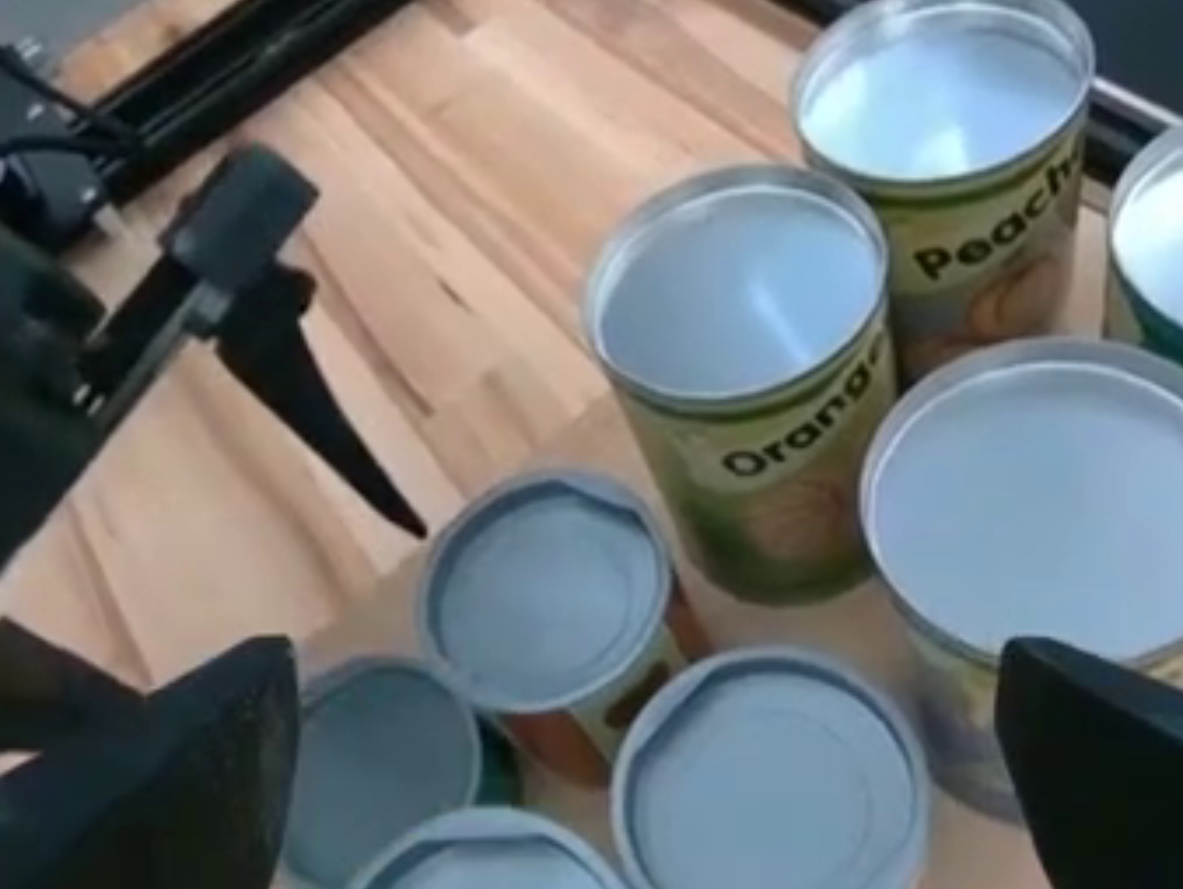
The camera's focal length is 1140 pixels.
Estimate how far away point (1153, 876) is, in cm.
8.4
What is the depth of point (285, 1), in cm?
63.3
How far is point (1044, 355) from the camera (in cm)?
22.3
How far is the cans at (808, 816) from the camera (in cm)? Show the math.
Real size ≈ 6.5 cm
Edges: (609, 790), (928, 833)
Size in the image = sqrt((928 - 609)^2 + (833 - 790)^2) = 322 px
Depth = focal length * real size / size in the image = 1140 * 6.5 / 322 = 23.0 cm
